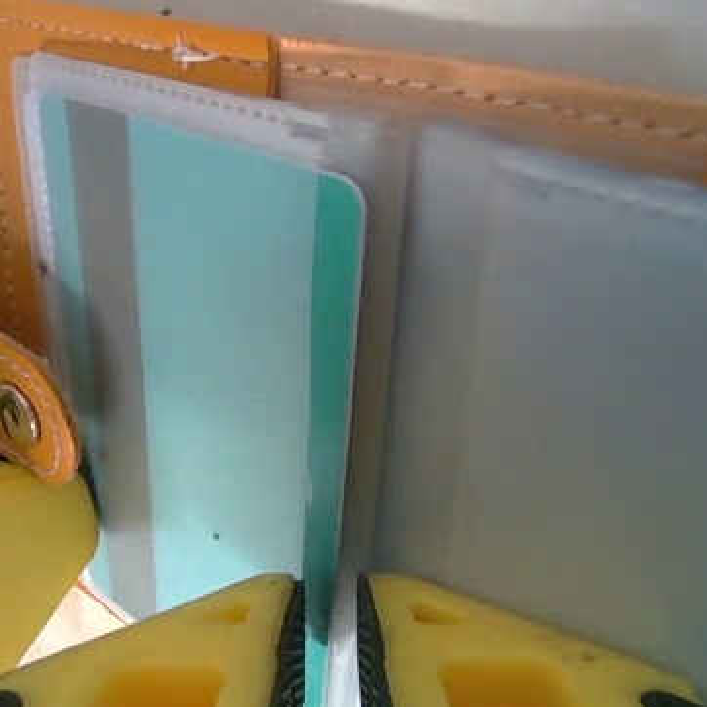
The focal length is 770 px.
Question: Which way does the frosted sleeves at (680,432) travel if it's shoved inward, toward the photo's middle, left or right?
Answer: left

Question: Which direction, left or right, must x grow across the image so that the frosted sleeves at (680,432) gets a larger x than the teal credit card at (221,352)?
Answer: right

